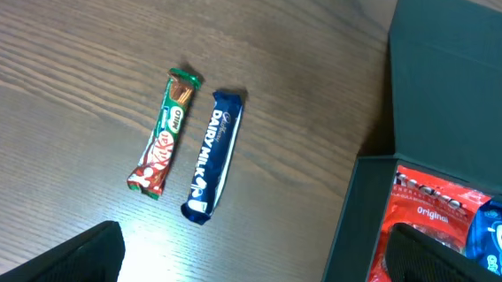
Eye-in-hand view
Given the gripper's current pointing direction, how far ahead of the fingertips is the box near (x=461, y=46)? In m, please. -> The box near (x=461, y=46): 0.31 meters.
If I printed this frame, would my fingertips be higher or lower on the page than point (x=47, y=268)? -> The fingertips are higher in the frame.
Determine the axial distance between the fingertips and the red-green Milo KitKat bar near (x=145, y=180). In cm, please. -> Estimated 18 centimeters.
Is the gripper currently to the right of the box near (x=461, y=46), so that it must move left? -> No.
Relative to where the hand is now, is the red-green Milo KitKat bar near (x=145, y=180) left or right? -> Left, that's it.
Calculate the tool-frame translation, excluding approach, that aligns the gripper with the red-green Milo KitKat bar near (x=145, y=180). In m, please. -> It's 0.11 meters left and 0.10 meters down.
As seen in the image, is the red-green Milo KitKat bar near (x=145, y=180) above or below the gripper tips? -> In the image, the red-green Milo KitKat bar near (x=145, y=180) is above the gripper tips.
